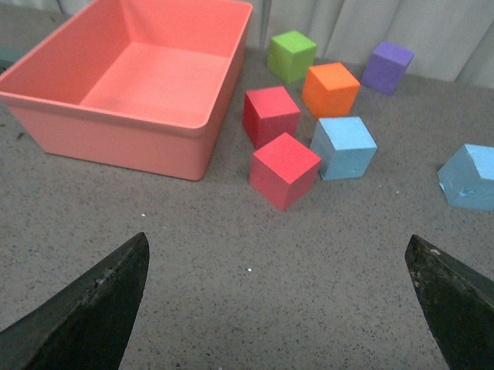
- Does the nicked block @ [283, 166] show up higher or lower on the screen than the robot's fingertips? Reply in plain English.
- The nicked block @ [283, 166] is higher in the picture.
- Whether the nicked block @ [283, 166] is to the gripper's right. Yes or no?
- Yes.
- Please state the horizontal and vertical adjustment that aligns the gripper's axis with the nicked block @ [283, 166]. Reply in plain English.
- The sideways and vertical offset from the gripper's axis to the nicked block @ [283, 166] is 32 mm to the right and 85 mm down.
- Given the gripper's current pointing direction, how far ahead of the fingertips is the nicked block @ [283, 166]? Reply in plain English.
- The forward offset of the nicked block @ [283, 166] from the gripper's fingertips along the tool axis is 237 mm.
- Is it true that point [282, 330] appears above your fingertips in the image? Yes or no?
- No.
